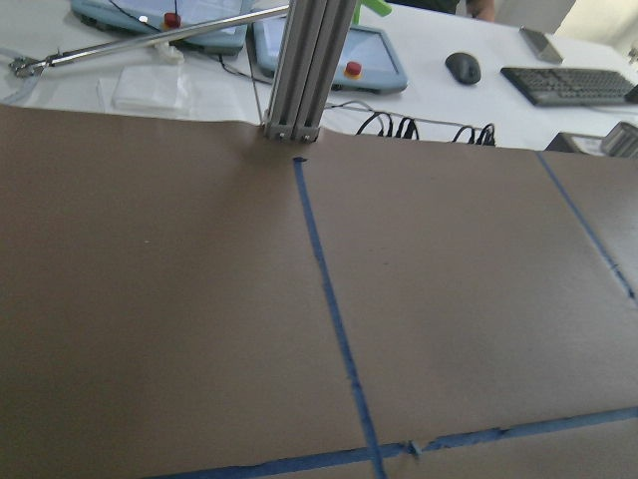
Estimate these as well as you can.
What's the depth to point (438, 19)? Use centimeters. about 122.6 centimeters
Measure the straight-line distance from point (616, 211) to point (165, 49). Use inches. about 29.8 inches
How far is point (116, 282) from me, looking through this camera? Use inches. about 16.1 inches
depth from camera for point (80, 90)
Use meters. about 0.688 meters
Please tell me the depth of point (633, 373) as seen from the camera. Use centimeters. about 50.0 centimeters
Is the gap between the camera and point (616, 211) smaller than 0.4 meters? no
